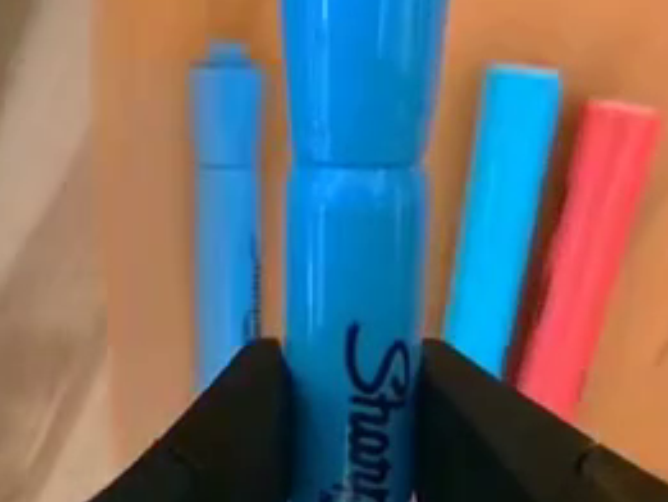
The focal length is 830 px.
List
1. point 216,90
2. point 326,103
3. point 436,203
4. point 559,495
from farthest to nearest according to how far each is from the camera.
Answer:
point 436,203, point 216,90, point 326,103, point 559,495

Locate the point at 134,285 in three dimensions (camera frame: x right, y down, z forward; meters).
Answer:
(-0.054, 0.009, 0.218)

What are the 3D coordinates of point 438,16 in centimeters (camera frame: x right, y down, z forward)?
(1.1, -2.5, 9.0)

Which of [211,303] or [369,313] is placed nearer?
[369,313]

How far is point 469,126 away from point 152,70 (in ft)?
0.265

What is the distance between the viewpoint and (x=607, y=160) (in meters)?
0.198

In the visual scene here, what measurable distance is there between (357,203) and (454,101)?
0.127m

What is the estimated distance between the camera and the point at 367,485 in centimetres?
9.4

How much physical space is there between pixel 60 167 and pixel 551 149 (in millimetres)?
126

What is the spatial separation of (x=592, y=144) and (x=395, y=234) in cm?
12.4

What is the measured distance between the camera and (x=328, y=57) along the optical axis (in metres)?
0.087

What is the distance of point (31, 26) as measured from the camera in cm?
20.2

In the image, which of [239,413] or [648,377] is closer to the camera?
[239,413]

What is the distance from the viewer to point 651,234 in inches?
8.60

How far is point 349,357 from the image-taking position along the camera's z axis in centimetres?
9.2

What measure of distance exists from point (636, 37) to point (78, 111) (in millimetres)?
140

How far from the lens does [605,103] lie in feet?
0.653

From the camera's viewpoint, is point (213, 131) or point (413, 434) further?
point (213, 131)

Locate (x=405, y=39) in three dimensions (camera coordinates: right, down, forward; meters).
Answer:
(0.007, -0.022, 0.087)

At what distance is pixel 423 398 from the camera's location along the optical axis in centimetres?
9.4

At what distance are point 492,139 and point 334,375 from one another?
0.120m

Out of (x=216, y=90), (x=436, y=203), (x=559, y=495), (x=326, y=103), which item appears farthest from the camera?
(x=436, y=203)

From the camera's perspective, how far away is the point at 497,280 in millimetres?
208
